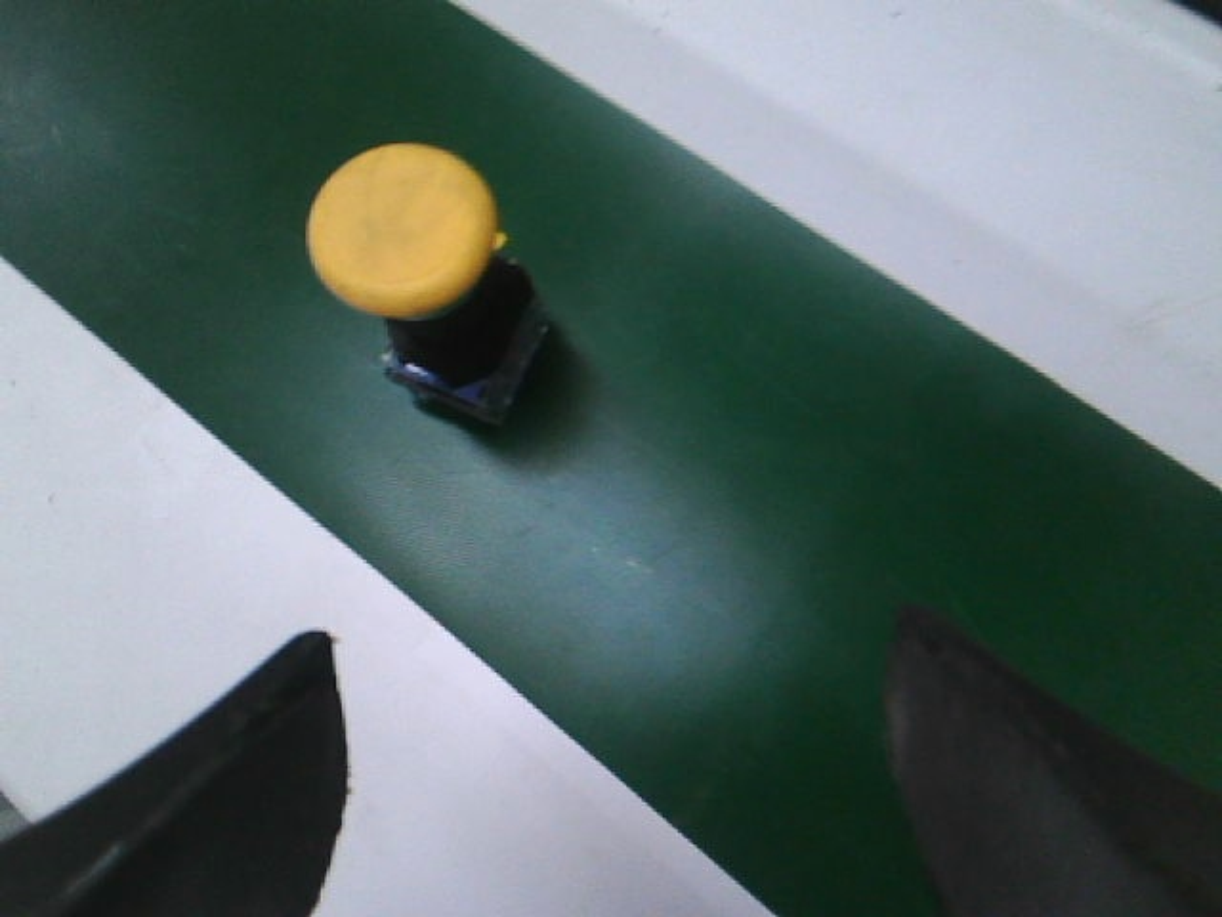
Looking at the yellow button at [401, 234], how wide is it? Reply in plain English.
The true width of the yellow button at [401, 234] is 3.7 centimeters.

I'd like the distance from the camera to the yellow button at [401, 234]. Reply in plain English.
Looking through the camera, the yellow button at [401, 234] is about 18.4 centimeters away.

